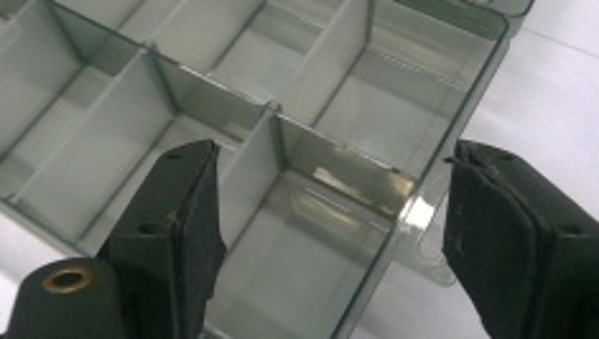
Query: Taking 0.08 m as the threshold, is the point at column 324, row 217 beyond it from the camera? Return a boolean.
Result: true
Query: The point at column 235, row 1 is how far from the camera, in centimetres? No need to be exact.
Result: Estimated at 21 cm.
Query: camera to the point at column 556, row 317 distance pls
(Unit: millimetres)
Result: Estimated at 76 mm.
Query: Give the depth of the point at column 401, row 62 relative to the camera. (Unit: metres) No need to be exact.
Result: Roughly 0.22 m.
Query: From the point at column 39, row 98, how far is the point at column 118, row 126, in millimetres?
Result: Roughly 51 mm in a straight line.
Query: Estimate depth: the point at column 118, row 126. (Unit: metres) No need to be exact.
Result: Looks like 0.18 m.
